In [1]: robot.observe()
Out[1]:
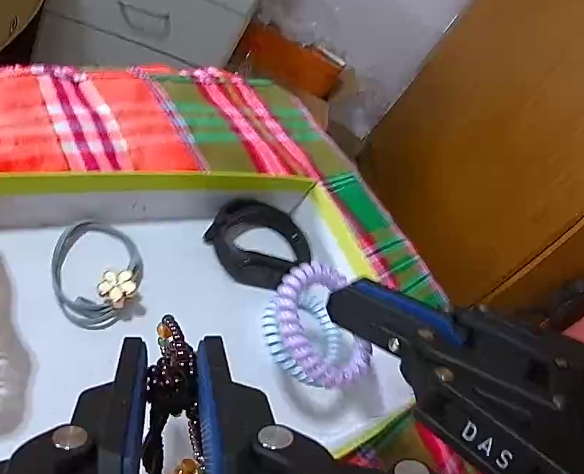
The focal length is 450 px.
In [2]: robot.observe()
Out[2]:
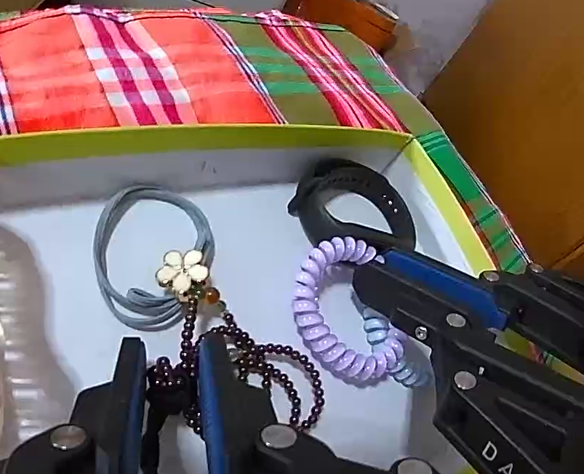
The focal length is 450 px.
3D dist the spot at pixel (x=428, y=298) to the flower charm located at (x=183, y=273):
8.8 centimetres.
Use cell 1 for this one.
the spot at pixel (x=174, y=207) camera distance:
23.2 centimetres.
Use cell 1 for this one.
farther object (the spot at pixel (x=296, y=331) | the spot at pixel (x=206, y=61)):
The spot at pixel (x=206, y=61).
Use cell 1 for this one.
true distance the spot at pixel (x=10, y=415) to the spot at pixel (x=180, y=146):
19.2 centimetres.
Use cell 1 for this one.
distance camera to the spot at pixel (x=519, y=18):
95.2 centimetres.
